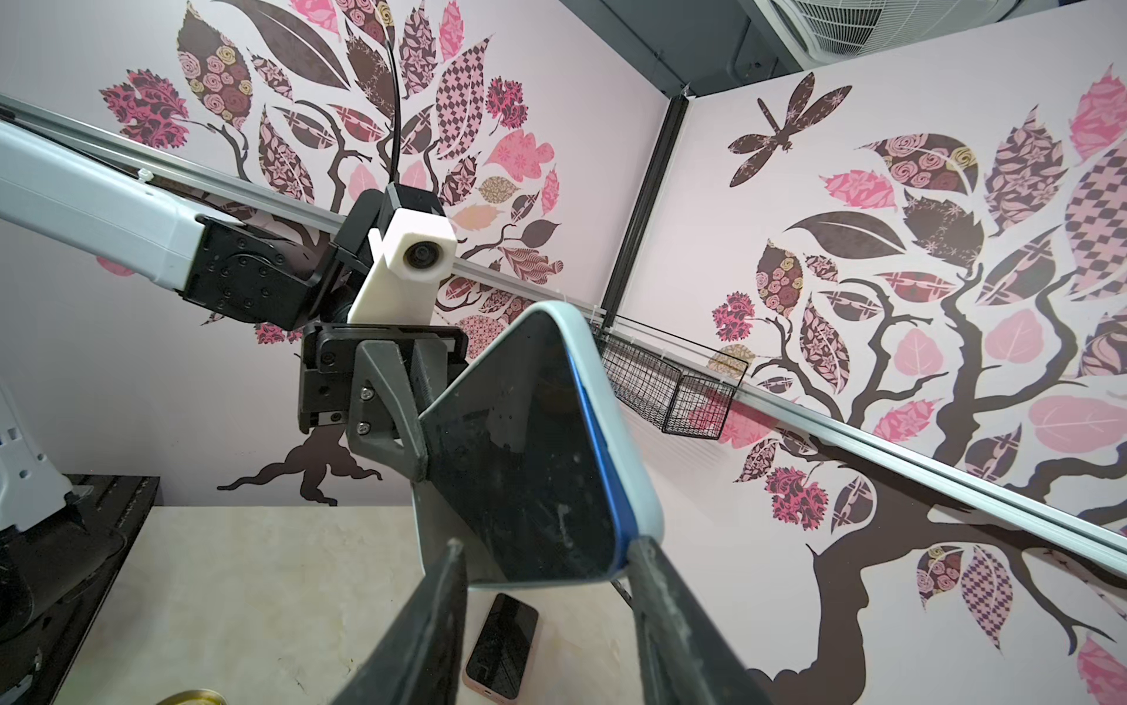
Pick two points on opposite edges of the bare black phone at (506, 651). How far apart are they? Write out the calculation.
True size ≈ 7.5 cm
Opposite edges: (477, 639), (529, 661)
Size in pixels = √((529 - 477)² + (661 - 639)²) = 56 px
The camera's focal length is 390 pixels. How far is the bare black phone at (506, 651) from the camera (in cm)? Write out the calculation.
Depth = focal length · true size / size in pixels = 390 · 7.5 / 56 = 52.2 cm
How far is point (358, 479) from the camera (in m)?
0.775
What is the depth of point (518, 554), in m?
0.125
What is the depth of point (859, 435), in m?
0.511
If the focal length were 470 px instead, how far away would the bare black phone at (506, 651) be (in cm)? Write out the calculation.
Depth = focal length · true size / size in pixels = 470 · 7.5 / 56 = 62.9 cm
